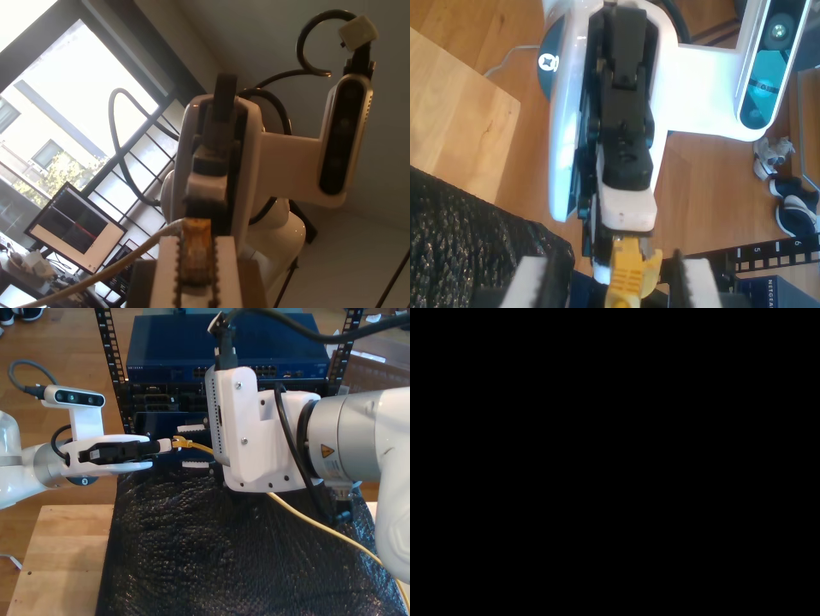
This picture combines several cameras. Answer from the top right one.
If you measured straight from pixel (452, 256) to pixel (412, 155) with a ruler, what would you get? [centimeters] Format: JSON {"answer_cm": 18}
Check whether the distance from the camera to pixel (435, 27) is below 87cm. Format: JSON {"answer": false}
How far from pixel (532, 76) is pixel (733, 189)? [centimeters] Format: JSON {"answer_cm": 154}
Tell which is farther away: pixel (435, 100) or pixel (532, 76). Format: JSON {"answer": "pixel (532, 76)"}
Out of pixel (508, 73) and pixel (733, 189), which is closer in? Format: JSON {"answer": "pixel (508, 73)"}
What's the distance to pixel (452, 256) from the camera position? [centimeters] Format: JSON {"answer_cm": 50}
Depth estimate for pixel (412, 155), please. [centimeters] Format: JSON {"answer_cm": 63}
